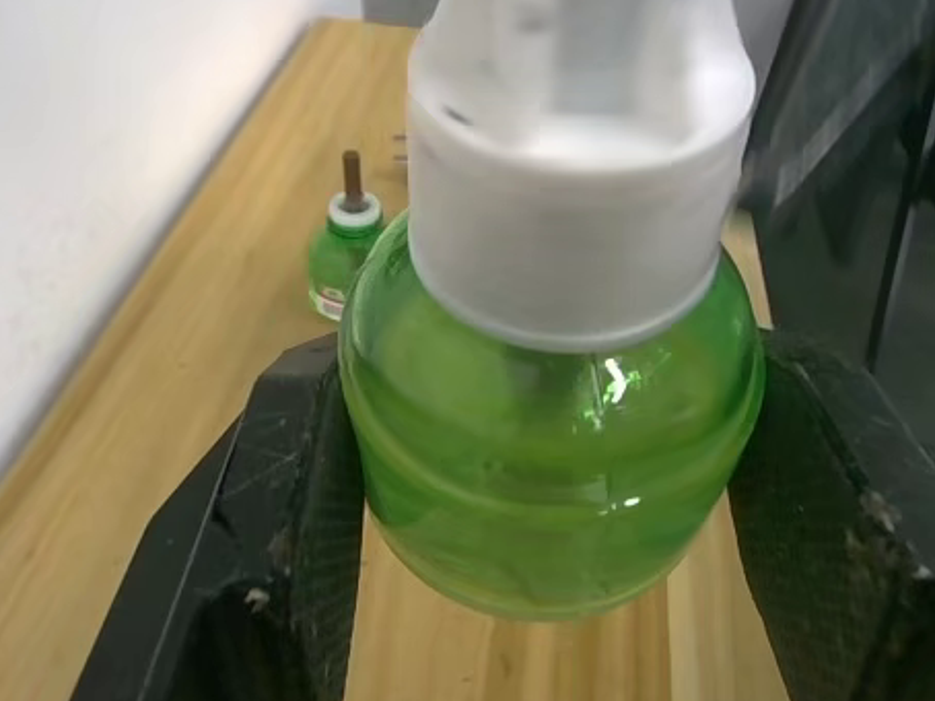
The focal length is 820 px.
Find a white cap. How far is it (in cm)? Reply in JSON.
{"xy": [581, 73], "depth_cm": 5.6}
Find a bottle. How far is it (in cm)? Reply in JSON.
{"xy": [353, 229], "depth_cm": 34.3}
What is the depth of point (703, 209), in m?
0.060
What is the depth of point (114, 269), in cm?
36.6
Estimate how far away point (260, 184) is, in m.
0.444
